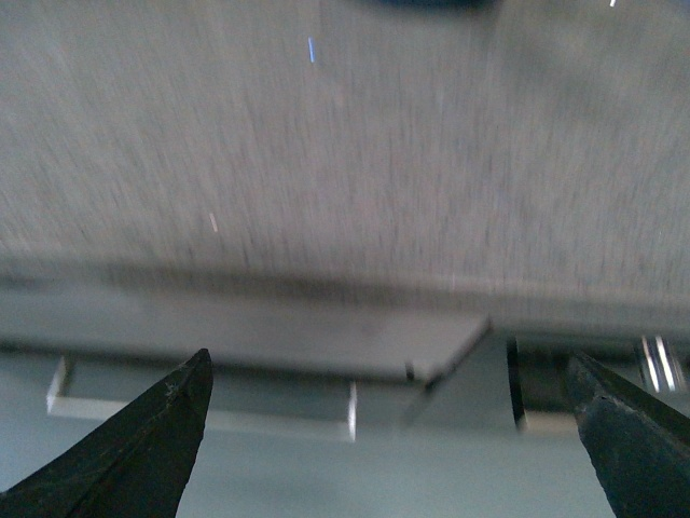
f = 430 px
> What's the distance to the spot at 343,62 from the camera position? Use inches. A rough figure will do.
About 11 inches.
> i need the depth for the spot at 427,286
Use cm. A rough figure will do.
About 21 centimetres.
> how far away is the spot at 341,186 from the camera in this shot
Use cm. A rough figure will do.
About 24 centimetres.
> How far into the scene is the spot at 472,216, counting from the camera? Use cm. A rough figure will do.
About 23 centimetres.
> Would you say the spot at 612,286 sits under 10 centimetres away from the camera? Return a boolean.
False
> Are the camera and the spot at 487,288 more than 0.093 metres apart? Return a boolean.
True
